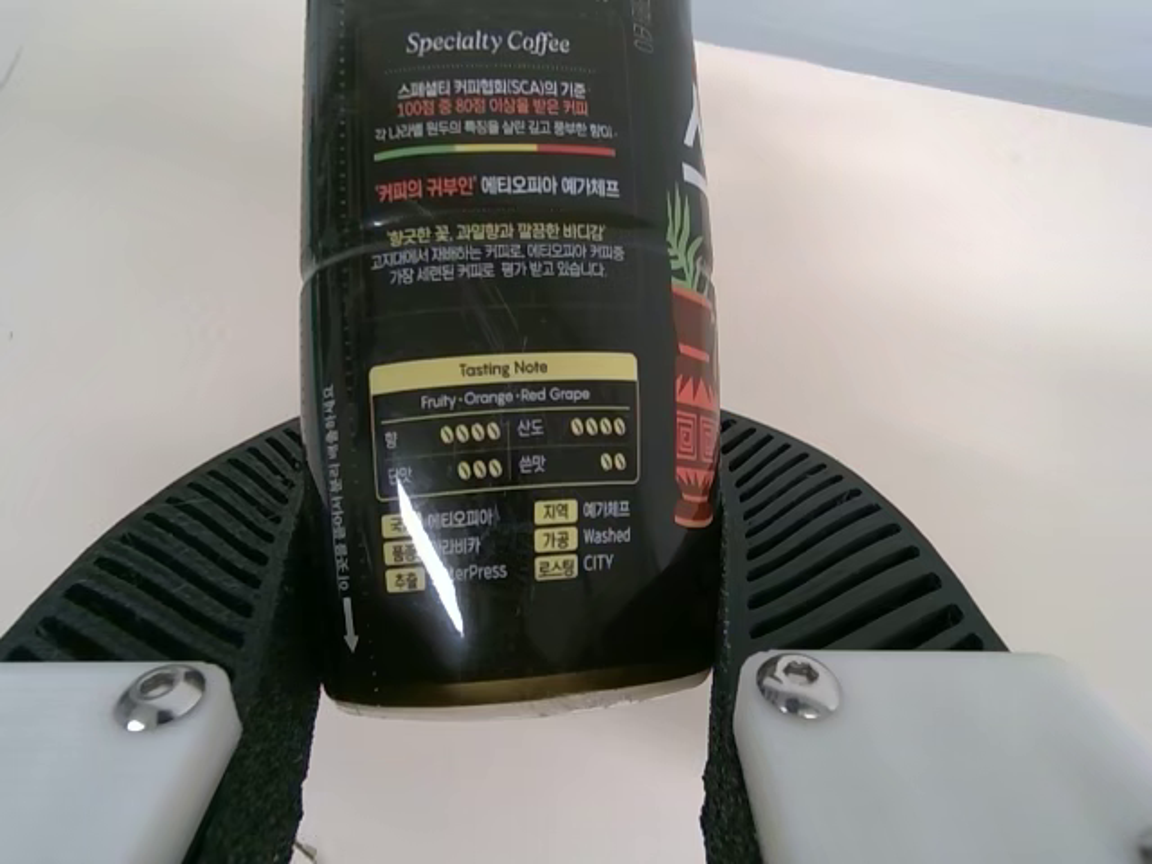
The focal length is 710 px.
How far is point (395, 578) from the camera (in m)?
0.09
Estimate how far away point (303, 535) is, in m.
0.09
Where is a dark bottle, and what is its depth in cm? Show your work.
Pixel: (510, 314)
Opposite edges: (302, 354), (714, 350)
Apparent size = √((714 − 302)² + (354 − 350)²) = 412 px
Physical size ≈ 5.5 cm
Distance = focal length × physical size / apparent size = 710 × 5.5 / 412 = 9.5 cm
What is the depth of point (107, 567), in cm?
8.3
